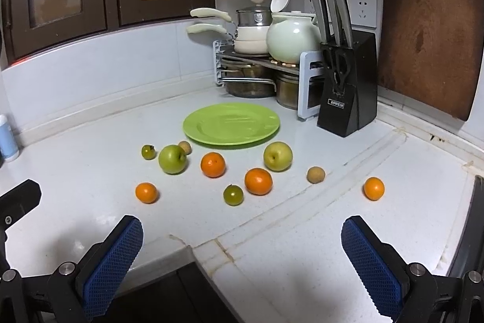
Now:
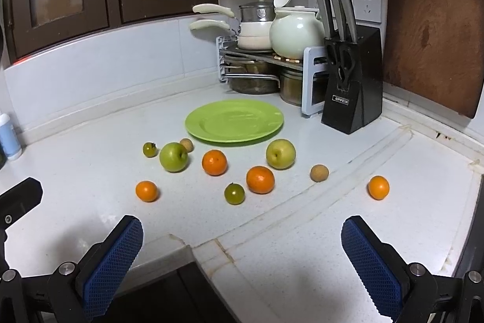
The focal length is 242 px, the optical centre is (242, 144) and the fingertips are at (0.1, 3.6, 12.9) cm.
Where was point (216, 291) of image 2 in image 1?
[216, 289]
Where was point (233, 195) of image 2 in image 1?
[231, 196]
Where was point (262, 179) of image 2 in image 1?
[260, 180]
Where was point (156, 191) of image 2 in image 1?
[155, 193]
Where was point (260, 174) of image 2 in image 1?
[258, 176]
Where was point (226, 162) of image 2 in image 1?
[224, 164]
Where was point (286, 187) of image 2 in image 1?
[284, 188]
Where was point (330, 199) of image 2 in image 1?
[327, 199]
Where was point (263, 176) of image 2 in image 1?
[261, 178]
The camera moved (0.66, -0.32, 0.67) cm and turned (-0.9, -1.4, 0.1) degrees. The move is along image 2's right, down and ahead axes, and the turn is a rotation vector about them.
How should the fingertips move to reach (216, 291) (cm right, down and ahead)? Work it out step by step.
Same point in image 1: (216, 289)
Lens distortion: too large to triangulate
Depth ≈ 22.5 cm
Right of the camera ≈ -2.8 cm
Down from the camera ≈ 15.8 cm
From the fingertips = (right, down, depth) - fingertips = (-2.8, 15.8, 22.5) - (0.1, 3.6, 12.9) = (-2.9, 12.2, 9.6) cm
Would the fingertips close on that exact spot? no
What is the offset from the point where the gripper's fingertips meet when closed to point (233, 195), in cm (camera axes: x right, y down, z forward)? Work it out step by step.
Same point in image 1: (231, 196)
Lens distortion: small
Corrected for the turn = (231, 196) rotated by (0.9, 1.4, -0.1) degrees = (237, 192)
Shift in x = 237 - 233 = 4 px, too small to triangulate
Depth ≈ 32.9 cm
Right of the camera ≈ -1.3 cm
Down from the camera ≈ 7.1 cm
From the fingertips = (right, down, depth) - fingertips = (-1.3, 7.1, 32.9) - (0.1, 3.6, 12.9) = (-1.4, 3.5, 20.0) cm
Would the fingertips close on that exact spot? no
